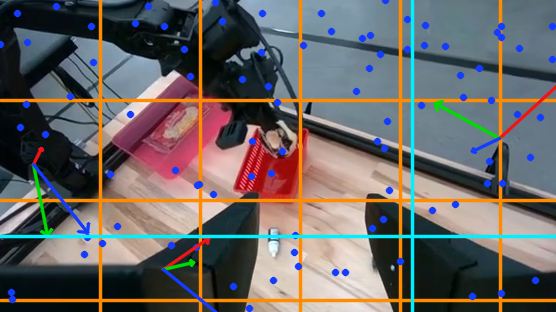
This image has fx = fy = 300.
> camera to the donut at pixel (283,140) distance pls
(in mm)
551 millimetres
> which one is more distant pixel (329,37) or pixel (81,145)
pixel (329,37)
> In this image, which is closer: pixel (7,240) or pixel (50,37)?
pixel (7,240)
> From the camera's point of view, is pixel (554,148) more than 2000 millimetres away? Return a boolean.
false
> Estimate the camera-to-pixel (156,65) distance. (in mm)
2842 millimetres
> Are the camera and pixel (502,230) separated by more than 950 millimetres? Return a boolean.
false
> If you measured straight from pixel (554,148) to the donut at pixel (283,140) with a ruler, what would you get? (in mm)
1500 millimetres
